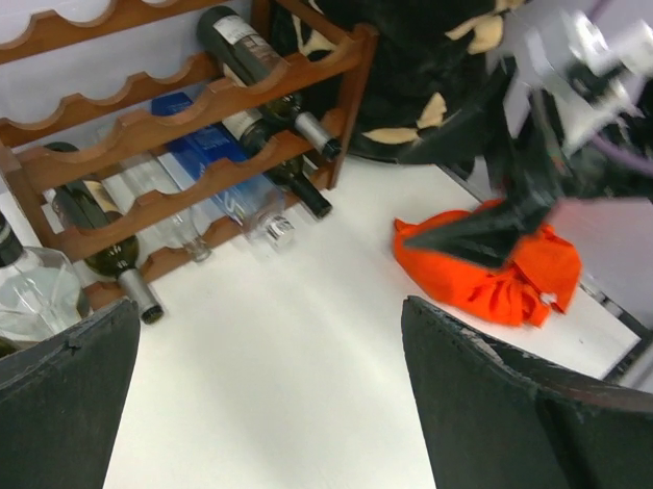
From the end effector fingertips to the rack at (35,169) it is 0.313 metres.
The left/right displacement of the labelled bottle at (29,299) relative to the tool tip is 0.199 metres left.
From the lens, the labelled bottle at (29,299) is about 0.369 metres away.
